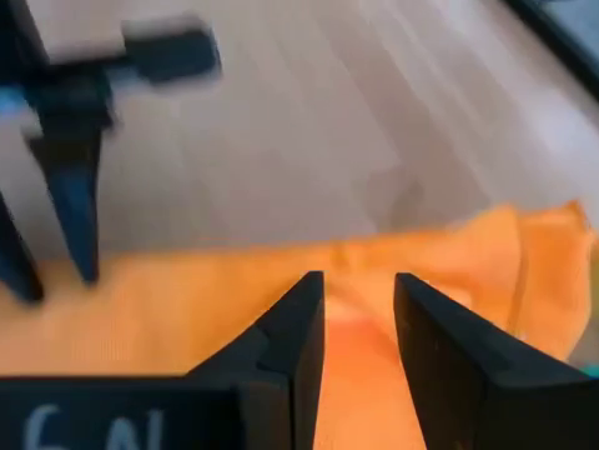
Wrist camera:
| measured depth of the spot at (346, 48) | 334 mm |
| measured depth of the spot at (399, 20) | 376 mm |
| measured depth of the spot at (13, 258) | 178 mm |
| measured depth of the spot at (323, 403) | 183 mm |
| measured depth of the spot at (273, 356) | 61 mm |
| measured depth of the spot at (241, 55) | 303 mm |
